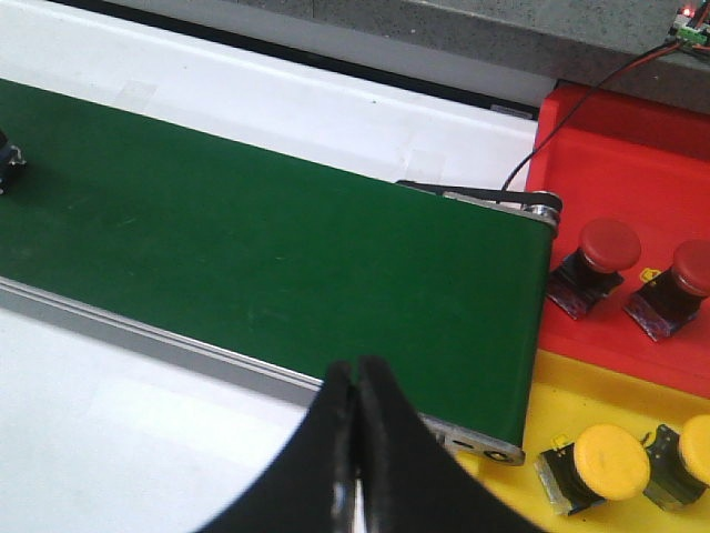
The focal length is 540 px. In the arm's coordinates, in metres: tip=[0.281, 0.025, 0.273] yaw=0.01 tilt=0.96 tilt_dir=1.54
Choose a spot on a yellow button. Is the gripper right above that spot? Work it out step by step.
Yellow button: at (612, 465)
Spot straight below the gripper: below the picture
Error right in the picture ≈ 0.134 m
Error up in the picture ≈ 0.028 m
Picture right, in the arm's axes = (cos(yaw), sin(yaw)) = (cos(0.01), sin(0.01)) = (1.000, 0.010)
Picture up, in the arm's axes = (-sin(yaw), cos(yaw)) = (-0.010, 1.000)
Move = error right × picture right + error up × picture up = 0.134 × (1.000, 0.010) + 0.028 × (-0.010, 1.000) = (0.134, 0.029) m
Target = tip + move = (0.281, 0.025) + (0.134, 0.029) = (0.415, 0.054) m
Distance to move = √(0.134² + 0.029²) = 0.137 m
Lined up (within 0.02 m)? 0.137 ≥ 0.02, so no
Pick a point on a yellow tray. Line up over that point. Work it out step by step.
Yellow tray: at (575, 394)
Spot straight below the gripper: below the picture
Error right in the picture ≈ 0.155 m
Error up in the picture ≈ 0.089 m
Picture right, in the arm's axes = (cos(yaw), sin(yaw)) = (cos(0.01), sin(0.01)) = (1.000, 0.010)
Picture up, in the arm's axes = (-sin(yaw), cos(yaw)) = (-0.010, 1.000)
Move = error right × picture right + error up × picture up = 0.155 × (1.000, 0.010) + 0.089 × (-0.010, 1.000) = (0.154, 0.091) m
Target = tip + move = (0.281, 0.025) + (0.154, 0.091) = (0.435, 0.116) m
Distance to move = √(0.154² + 0.091²) = 0.179 m
Already lined up (within 0.02 m)? 0.179 ≥ 0.02, so no
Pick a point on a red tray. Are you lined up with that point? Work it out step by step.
Red tray: at (629, 160)
Spot straight below the gripper: below the picture
Error right in the picture ≈ 0.248 m
Error up in the picture ≈ 0.295 m
Picture right, in the arm's axes = (cos(yaw), sin(yaw)) = (cos(0.01), sin(0.01)) = (1.000, 0.010)
Picture up, in the arm's axes = (-sin(yaw), cos(yaw)) = (-0.010, 1.000)
Move = error right × picture right + error up × picture up = 0.248 × (1.000, 0.010) + 0.295 × (-0.010, 1.000) = (0.245, 0.297) m
Target = tip + move = (0.281, 0.025) + (0.245, 0.297) = (0.526, 0.322) m
Distance to move = √(0.245² + 0.297²) = 0.385 m
Lined up (within 0.02 m)? 0.385 ≥ 0.02, so no
